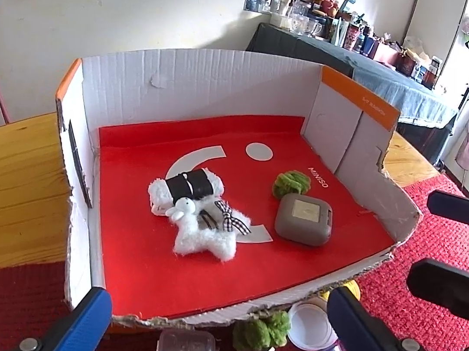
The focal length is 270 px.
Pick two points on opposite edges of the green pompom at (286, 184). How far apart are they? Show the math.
True size ≈ 3.7 cm
Edges: (272, 188), (309, 179)
Size in the image = √((309 - 272)² + (188 - 179)²) = 38 px
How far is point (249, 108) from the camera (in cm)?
29.9
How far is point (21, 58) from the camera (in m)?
0.800
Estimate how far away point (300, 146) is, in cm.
32.5
